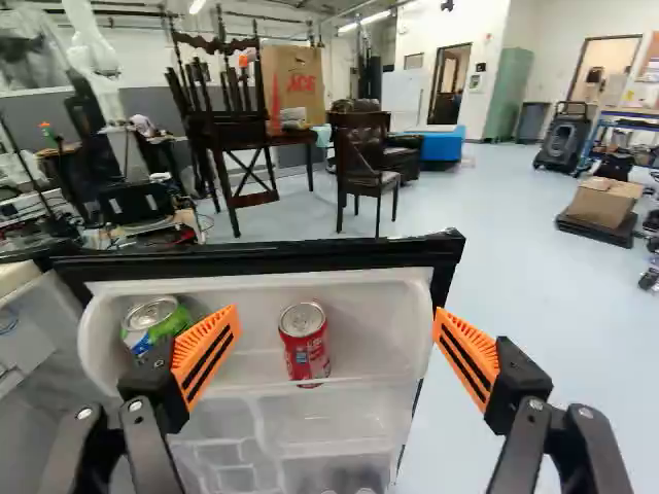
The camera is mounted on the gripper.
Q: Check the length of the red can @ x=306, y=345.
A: About 9.1 centimetres.
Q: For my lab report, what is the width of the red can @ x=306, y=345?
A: About 5.0 centimetres.
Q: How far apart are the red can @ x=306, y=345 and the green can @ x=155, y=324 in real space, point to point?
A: About 15.7 centimetres.
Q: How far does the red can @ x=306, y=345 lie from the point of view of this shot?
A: About 26.5 centimetres.
